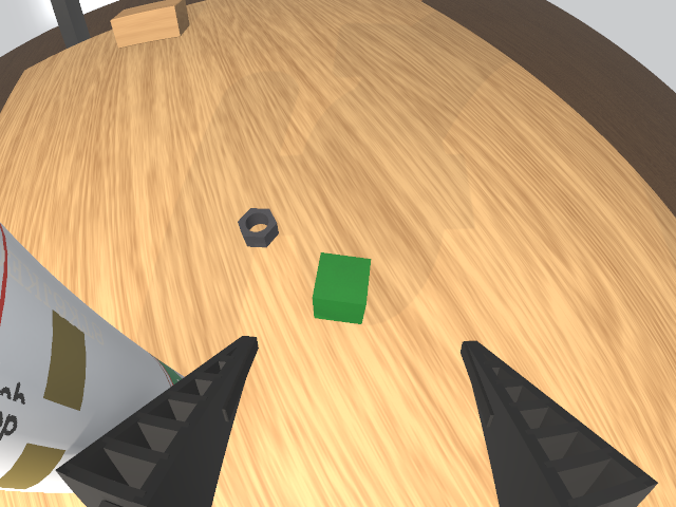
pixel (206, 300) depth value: 17 centimetres
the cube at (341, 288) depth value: 15 centimetres
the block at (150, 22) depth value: 33 centimetres
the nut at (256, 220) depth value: 20 centimetres
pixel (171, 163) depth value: 23 centimetres
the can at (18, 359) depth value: 4 centimetres
